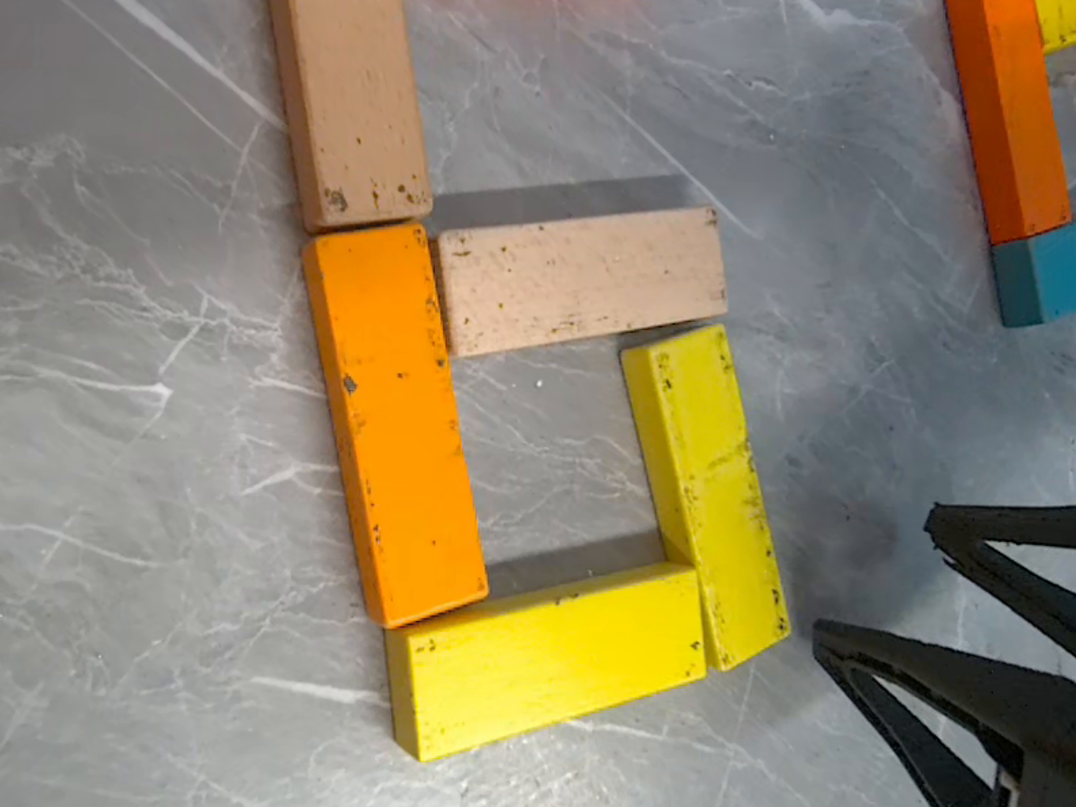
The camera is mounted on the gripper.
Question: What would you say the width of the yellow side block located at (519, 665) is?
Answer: 3.2 centimeters

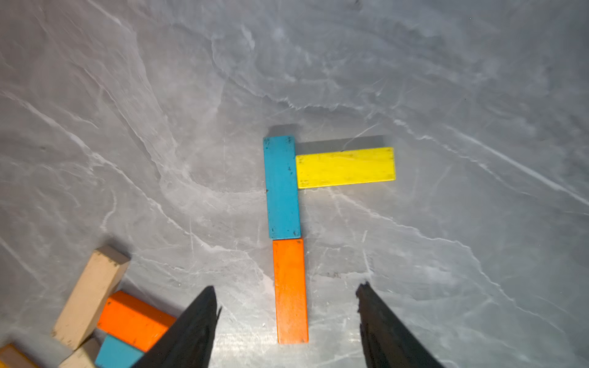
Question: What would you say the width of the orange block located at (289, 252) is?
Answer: 2.8 centimeters

